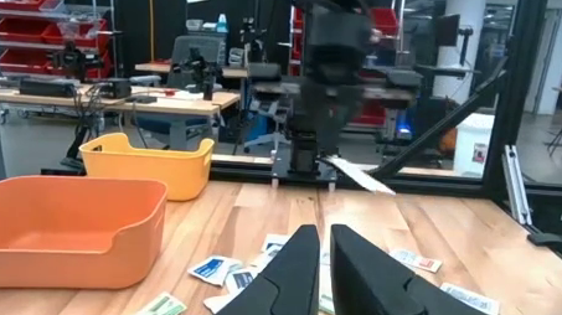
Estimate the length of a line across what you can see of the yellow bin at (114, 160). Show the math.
Real size ≈ 19.4 cm
Edges: (83, 162), (208, 171)
Apparent size = √((208 − 83)² + (171 − 162)²) = 125 px
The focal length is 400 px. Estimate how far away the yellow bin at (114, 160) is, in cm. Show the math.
Distance from the camera = focal length × real size ÷ apparent size = 400 × 19.4 ÷ 125 = 62.1 cm
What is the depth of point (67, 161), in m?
1.311
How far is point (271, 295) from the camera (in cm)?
6.6
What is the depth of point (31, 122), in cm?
407.9
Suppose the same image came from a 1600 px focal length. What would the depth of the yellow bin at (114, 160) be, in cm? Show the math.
Distance from the camera = focal length × real size ÷ apparent size = 1600 × 19.4 ÷ 125 = 248.3 cm
